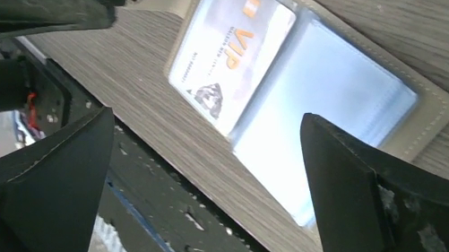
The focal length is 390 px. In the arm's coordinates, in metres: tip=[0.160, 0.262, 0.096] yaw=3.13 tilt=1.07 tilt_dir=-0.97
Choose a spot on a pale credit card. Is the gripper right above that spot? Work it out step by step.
Pale credit card: pixel (241, 22)
Where the gripper would land: (305, 103)
Offset right in the picture ≈ -0.042 m
Offset up in the picture ≈ 0.043 m
Picture right, in the arm's axes = (cos(yaw), sin(yaw)) = (cos(3.13), sin(3.13)) = (-1.000, 0.012)
Picture up, in the arm's axes = (-sin(yaw), cos(yaw)) = (-0.012, -1.000)
Move = offset right * picture right + offset up * picture up = -0.042 * (-1.000, 0.012) + 0.043 * (-0.012, -1.000) = (0.041, -0.044) m
Target = tip + move = (0.160, 0.262) + (0.041, -0.044) = (0.201, 0.218) m
Length of the move = sqrt(0.041^2 + (-0.044)^2) = 0.060 m
Lined up (within 0.02 m)? 0.060 >= 0.02, so no
